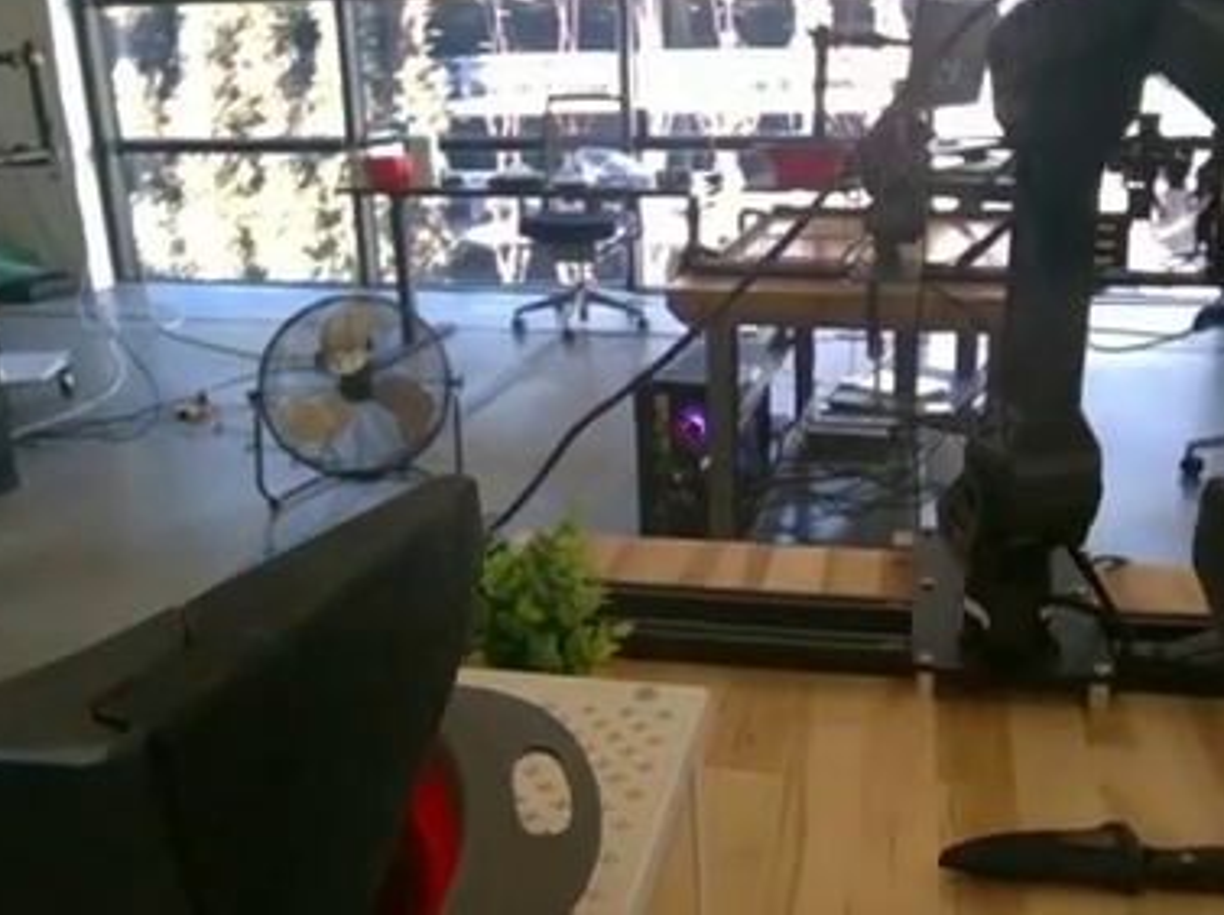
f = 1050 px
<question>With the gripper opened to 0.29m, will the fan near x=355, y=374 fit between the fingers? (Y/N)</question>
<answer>N</answer>
